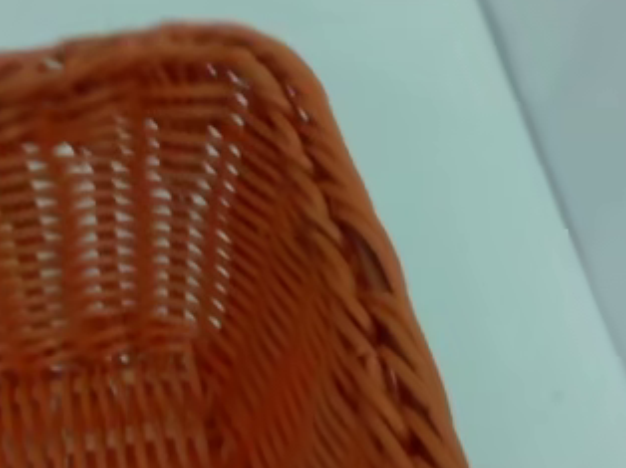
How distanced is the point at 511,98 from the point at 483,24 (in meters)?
0.061

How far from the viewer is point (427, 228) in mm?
482

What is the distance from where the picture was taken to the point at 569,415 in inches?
16.71

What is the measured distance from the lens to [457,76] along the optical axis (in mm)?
571

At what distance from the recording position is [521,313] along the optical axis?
0.459 meters

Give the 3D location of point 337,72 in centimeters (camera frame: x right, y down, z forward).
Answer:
(1.1, -7.2, 54.8)

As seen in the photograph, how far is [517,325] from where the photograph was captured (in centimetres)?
45.2

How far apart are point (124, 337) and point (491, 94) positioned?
0.257 m

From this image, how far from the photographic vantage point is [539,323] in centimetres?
45.7

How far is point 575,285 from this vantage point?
48.2 cm

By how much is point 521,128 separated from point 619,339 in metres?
0.130

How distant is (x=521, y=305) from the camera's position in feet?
1.516

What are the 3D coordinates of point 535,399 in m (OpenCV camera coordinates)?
(0.077, 0.058, 0.425)

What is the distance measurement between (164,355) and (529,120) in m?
0.247

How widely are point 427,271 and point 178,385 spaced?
12.6 cm

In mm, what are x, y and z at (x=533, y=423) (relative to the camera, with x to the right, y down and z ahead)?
(75, 65, 416)

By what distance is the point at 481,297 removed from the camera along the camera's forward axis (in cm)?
45.8

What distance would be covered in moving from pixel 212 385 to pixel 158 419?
0.065ft
